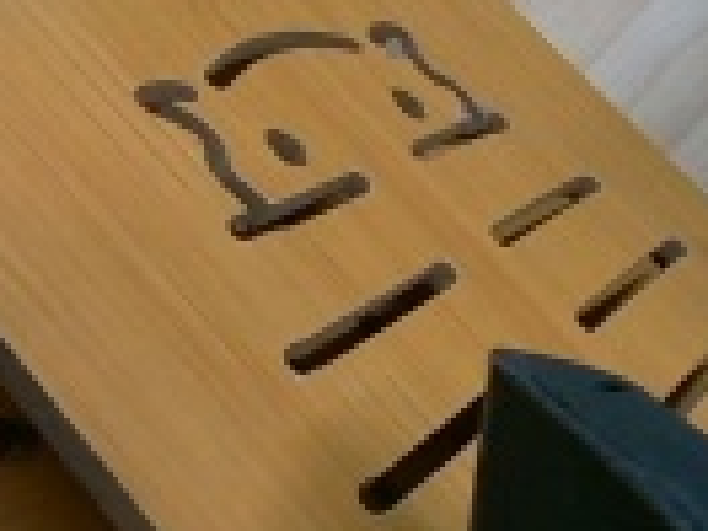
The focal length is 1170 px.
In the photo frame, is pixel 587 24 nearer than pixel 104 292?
No

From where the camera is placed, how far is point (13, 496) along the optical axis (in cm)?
12.0

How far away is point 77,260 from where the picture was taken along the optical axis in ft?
0.336

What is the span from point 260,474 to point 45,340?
0.021m

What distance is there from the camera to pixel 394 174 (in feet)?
0.506

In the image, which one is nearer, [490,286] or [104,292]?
[104,292]

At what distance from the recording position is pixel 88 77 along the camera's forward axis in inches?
4.97

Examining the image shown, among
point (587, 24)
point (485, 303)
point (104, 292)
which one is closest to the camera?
point (104, 292)

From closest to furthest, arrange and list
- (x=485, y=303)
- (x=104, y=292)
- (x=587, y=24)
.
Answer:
(x=104, y=292)
(x=485, y=303)
(x=587, y=24)

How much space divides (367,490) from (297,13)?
8.4cm

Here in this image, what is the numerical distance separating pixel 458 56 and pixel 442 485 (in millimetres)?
90

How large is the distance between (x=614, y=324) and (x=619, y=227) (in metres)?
0.022

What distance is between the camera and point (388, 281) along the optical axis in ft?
0.443

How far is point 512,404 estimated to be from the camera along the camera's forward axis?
97 mm

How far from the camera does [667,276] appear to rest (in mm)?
182

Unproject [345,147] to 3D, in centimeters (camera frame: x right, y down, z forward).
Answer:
(-0.2, -1.5, 15.2)

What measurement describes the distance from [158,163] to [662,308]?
8.3 cm

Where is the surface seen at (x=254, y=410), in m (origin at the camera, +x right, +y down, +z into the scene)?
(-0.009, 0.013, 0.103)

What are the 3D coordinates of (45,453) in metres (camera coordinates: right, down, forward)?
(-0.034, 0.021, 0.125)

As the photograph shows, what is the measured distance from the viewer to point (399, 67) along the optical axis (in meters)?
0.176

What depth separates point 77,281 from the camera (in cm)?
10.0
